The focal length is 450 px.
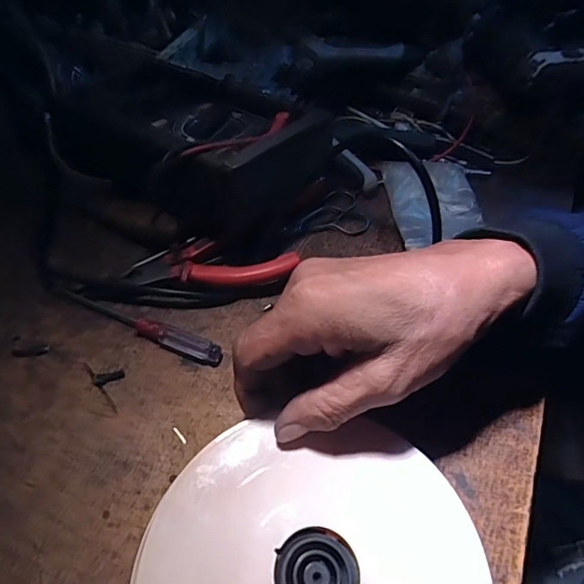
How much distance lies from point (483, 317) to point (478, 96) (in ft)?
0.943

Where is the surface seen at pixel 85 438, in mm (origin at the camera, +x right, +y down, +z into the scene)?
(-113, 80, 248)

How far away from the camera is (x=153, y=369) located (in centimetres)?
27.6

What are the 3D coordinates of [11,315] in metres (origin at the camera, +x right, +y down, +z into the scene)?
(-0.184, 0.015, 0.298)

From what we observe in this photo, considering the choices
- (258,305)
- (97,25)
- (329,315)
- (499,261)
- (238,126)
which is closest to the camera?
(329,315)

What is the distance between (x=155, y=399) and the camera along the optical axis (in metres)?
0.264

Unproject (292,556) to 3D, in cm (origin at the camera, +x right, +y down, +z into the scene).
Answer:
(0.0, 11.2, 19.2)

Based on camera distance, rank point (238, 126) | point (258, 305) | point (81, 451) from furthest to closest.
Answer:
point (238, 126)
point (258, 305)
point (81, 451)

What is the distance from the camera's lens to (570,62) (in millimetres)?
367

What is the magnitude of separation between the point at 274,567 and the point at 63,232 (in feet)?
0.885

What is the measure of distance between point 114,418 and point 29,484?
0.050 meters

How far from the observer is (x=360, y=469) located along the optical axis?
0.227 meters

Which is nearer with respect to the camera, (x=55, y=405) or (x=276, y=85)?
(x=55, y=405)

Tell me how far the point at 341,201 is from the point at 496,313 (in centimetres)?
18.5

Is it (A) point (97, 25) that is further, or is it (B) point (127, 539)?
(A) point (97, 25)

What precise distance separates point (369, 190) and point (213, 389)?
0.678 feet

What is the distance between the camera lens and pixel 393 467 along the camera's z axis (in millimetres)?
228

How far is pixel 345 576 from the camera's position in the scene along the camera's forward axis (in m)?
0.191

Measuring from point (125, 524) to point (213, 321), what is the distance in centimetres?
12.5

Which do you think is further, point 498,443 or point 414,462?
point 498,443

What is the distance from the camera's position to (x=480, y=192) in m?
0.390

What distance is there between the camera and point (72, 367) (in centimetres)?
27.4

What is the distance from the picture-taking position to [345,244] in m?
0.344
